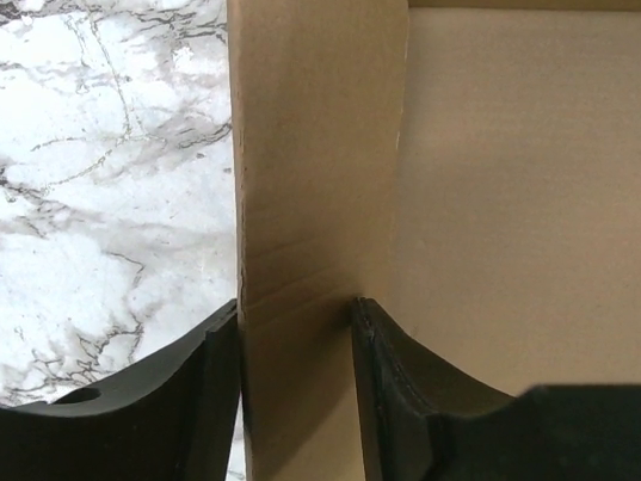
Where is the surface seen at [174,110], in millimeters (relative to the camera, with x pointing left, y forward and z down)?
(51, 164, -45)

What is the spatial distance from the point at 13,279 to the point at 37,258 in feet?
0.05

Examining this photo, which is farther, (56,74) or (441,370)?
(56,74)

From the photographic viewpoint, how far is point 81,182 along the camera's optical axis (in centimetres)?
17.6

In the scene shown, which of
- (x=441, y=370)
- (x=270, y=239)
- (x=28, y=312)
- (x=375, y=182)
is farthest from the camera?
(x=28, y=312)

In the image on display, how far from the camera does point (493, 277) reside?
6.39 inches

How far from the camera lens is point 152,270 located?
0.607 feet

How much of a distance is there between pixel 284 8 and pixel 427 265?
9.6 centimetres

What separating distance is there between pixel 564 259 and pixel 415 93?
75 mm

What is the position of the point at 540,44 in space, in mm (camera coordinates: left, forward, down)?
(-65, 138, -58)

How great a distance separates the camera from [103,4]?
0.508 ft

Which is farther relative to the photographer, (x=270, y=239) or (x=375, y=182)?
(x=375, y=182)

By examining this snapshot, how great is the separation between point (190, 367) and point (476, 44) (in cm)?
12.1

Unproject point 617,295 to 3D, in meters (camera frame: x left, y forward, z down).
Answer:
(-0.102, 0.158, 0.019)

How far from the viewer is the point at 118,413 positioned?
0.06 m

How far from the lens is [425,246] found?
0.16 meters

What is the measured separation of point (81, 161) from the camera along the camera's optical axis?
17.3 cm

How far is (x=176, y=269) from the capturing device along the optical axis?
0.18 metres

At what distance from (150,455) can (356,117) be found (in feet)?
0.34

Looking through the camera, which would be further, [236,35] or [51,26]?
[51,26]

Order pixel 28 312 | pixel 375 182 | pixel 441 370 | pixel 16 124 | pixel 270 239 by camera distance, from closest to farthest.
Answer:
pixel 441 370, pixel 270 239, pixel 375 182, pixel 16 124, pixel 28 312

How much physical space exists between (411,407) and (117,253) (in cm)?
15.3

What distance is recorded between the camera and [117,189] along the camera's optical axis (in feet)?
0.58
